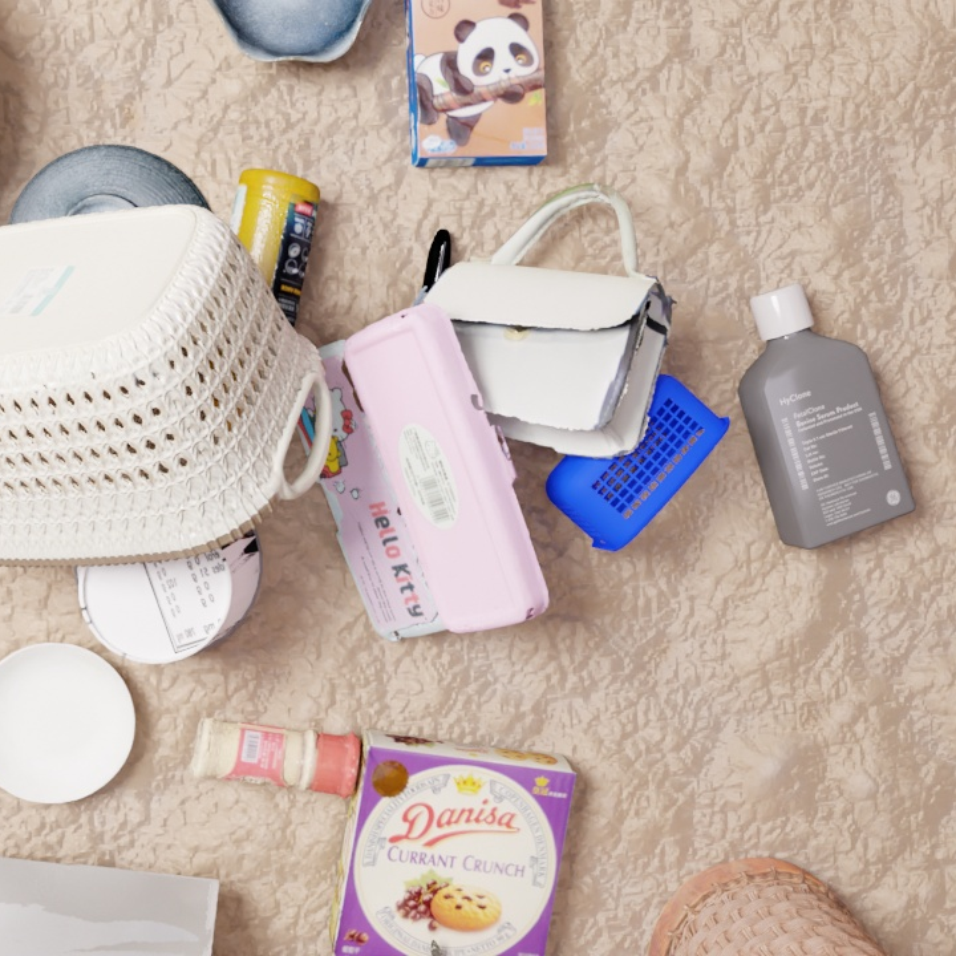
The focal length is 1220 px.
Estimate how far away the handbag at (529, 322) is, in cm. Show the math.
Opposite edges: (513, 235), (638, 445)
True size ≈ 15.3 cm
Size in pixels = √((638 − 513)² + (445 − 235)²) = 244 px
Distance = focal length × true size / size in pixels = 1220 × 15.3 / 244 = 76.5 cm
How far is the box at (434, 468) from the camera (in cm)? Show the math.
Opposite edges: (391, 315), (508, 626)
True size ≈ 20.8 cm
Size in pixels = √((508 − 391)² + (626 − 315)²) = 332 px
Distance = focal length × true size / size in pixels = 1220 × 20.8 / 332 = 76.4 cm
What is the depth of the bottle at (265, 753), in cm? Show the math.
Opposite edges: (194, 743), (360, 767)
True size ≈ 11.1 cm
Size in pixels = √((360 − 194)² + (767 − 743)²) = 168 px
Distance = focal length × true size / size in pixels = 1220 × 11.1 / 168 = 80.6 cm
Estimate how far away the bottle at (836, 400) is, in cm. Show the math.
Opposite edges: (777, 289), (851, 534)
True size ≈ 17.6 cm
Size in pixels = √((851 − 777)² + (534 − 289)²) = 256 px
Distance = focal length × true size / size in pixels = 1220 × 17.6 / 256 = 83.9 cm
